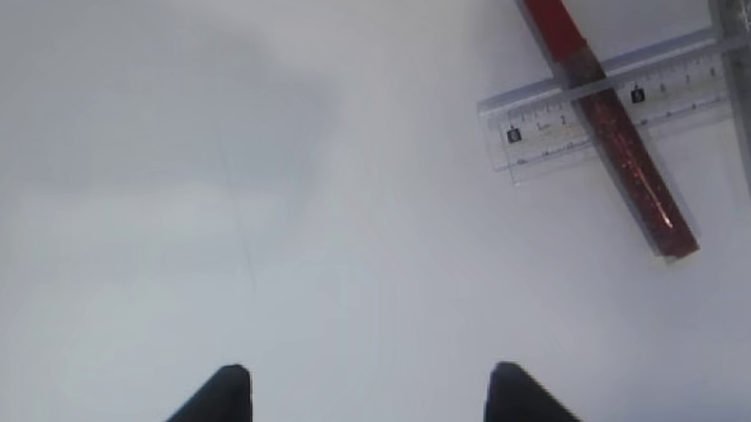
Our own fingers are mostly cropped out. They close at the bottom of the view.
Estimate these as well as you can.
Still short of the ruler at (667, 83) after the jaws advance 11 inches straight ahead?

no

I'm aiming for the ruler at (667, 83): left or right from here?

right

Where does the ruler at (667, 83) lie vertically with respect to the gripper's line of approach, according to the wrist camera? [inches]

up by 1.7

